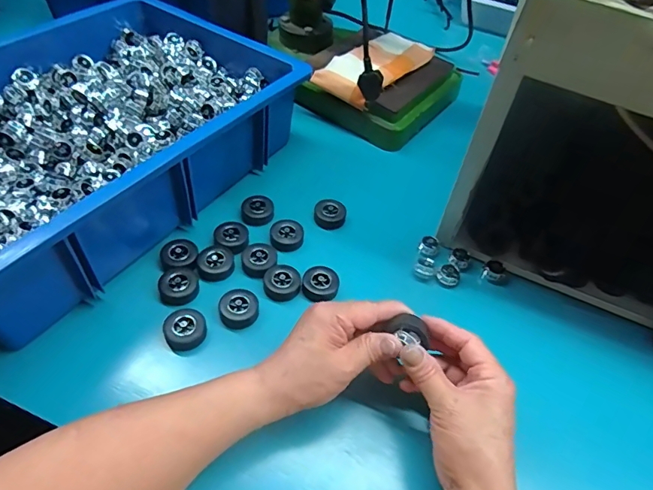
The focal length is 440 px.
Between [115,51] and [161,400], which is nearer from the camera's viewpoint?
[161,400]

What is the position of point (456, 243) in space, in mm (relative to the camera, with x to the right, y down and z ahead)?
(151, -1, 508)

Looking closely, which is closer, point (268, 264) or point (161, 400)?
point (161, 400)

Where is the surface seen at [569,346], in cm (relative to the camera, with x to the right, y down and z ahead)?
(26.2, 11.0, 47.2)

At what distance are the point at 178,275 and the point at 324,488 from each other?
0.236 meters

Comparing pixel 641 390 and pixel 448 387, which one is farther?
pixel 641 390

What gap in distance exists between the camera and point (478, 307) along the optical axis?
49.4 cm

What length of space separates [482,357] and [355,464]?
13.2 centimetres

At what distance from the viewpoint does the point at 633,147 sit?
1.495 ft

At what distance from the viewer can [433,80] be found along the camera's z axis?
2.272 ft

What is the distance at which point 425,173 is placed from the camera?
615mm

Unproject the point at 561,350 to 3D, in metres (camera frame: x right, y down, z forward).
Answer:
(0.254, 0.114, 0.472)

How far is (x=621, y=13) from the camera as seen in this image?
0.310 metres

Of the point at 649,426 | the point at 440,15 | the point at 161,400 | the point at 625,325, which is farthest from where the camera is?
the point at 440,15

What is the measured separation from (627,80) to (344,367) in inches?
11.99

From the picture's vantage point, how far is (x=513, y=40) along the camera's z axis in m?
0.346

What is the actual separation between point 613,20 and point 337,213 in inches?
12.20

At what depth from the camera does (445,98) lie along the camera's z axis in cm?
71.5

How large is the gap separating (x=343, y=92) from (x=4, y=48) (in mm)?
428

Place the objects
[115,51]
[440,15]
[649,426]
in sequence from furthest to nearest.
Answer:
[440,15] → [115,51] → [649,426]

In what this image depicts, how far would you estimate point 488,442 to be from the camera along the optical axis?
11.72 inches

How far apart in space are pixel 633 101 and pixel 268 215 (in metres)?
0.362

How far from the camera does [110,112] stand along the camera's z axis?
54.1 centimetres
